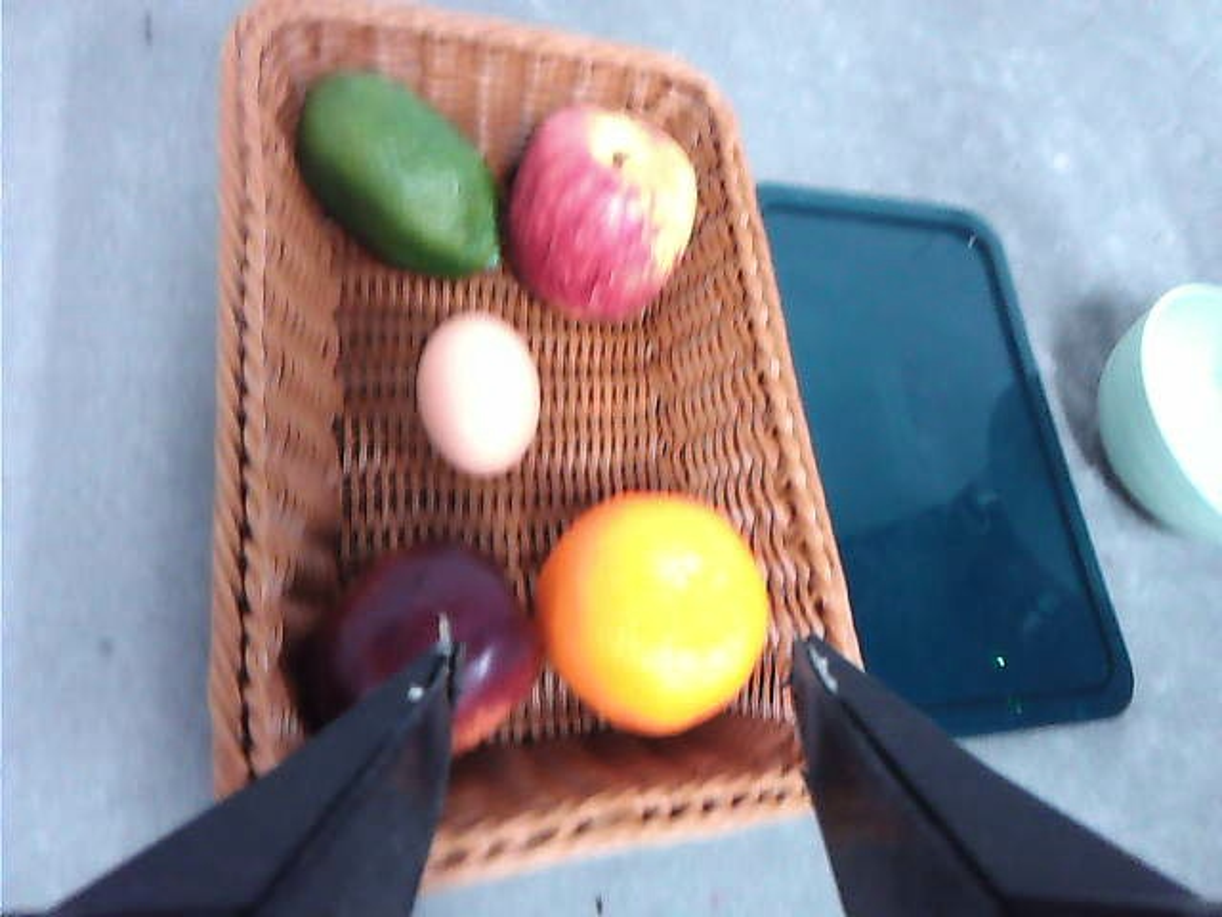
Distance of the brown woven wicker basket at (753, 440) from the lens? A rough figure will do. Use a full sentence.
Measured from the camera, the brown woven wicker basket at (753, 440) is 13in away.
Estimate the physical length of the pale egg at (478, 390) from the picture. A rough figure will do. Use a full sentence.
At full length, the pale egg at (478, 390) measures close to 2in.
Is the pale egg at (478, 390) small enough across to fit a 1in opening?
no
